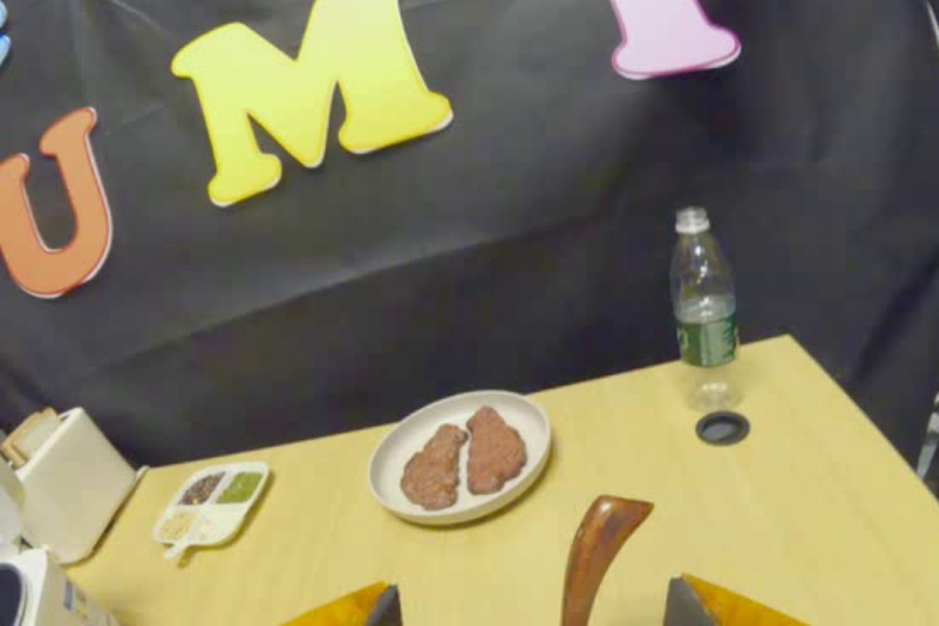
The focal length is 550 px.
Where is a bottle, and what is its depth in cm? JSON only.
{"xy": [702, 301], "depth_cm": 49.4}
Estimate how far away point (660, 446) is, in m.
0.525
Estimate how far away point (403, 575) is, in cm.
45.6
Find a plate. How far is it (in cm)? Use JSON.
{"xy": [385, 466], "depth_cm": 59.2}
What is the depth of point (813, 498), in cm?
40.3
